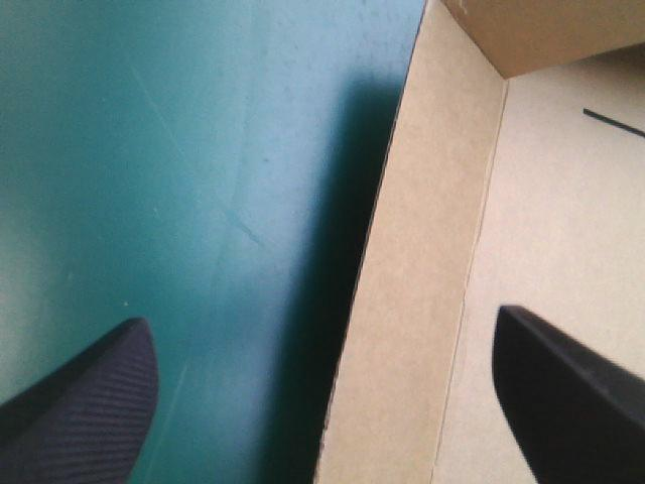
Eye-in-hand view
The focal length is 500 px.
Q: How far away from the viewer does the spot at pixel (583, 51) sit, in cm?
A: 25.1cm
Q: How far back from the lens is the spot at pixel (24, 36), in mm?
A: 230mm
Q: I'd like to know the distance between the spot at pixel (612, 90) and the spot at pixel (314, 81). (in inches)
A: 7.8in
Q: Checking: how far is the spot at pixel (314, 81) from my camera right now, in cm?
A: 26.9cm
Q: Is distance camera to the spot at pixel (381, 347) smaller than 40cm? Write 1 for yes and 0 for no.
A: 1
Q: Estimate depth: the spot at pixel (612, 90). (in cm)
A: 32.4cm
